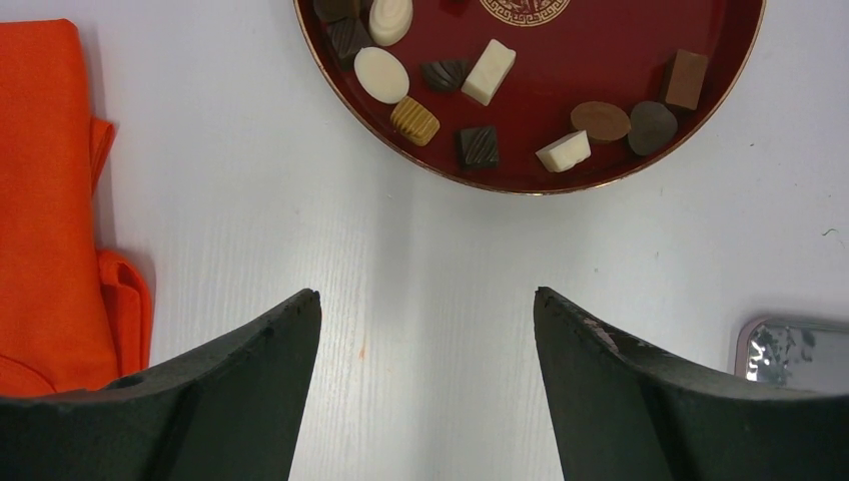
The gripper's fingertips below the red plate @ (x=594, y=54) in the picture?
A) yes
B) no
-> A)
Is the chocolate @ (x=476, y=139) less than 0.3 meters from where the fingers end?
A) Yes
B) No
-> A)
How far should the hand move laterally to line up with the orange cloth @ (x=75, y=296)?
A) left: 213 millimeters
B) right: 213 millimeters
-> A)
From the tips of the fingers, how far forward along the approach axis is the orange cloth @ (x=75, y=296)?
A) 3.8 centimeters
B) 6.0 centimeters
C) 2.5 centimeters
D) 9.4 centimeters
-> B)
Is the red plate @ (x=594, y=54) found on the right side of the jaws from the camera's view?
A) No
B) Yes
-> B)
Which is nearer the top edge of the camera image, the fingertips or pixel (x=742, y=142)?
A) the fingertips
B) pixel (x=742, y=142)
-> B)
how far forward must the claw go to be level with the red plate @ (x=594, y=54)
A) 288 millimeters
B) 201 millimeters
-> B)
